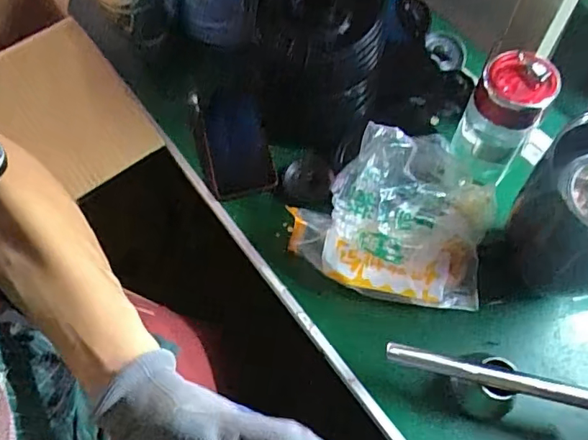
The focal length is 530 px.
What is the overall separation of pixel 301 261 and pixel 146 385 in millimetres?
312

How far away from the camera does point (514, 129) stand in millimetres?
517

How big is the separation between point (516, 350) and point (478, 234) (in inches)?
4.94

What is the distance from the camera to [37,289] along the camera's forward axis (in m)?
0.358

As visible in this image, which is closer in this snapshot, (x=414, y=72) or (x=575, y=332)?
(x=575, y=332)

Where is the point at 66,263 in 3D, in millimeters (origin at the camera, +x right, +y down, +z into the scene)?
(-151, 29, 350)

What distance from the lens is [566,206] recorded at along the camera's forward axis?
1.438 feet

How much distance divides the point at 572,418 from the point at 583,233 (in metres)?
0.187

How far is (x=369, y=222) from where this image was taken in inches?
19.39

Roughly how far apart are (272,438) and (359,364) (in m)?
0.319

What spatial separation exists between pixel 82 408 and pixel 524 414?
0.401m

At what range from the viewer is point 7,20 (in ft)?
2.182

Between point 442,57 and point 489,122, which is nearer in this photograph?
point 489,122

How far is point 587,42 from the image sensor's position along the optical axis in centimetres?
78.5

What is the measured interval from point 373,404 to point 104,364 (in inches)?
11.61

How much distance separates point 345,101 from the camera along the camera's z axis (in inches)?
24.67

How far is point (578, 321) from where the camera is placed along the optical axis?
2.074 feet

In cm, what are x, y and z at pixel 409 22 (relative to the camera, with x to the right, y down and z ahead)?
(16.3, -27.8, 75.8)

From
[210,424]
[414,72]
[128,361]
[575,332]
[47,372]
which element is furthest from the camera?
[414,72]

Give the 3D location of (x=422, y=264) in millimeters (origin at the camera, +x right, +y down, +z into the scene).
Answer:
(127, 44, 537)

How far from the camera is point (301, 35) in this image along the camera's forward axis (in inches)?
23.47

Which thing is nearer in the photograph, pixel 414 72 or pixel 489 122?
pixel 489 122

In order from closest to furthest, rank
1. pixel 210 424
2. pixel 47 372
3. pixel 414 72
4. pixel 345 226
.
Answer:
pixel 210 424
pixel 47 372
pixel 345 226
pixel 414 72
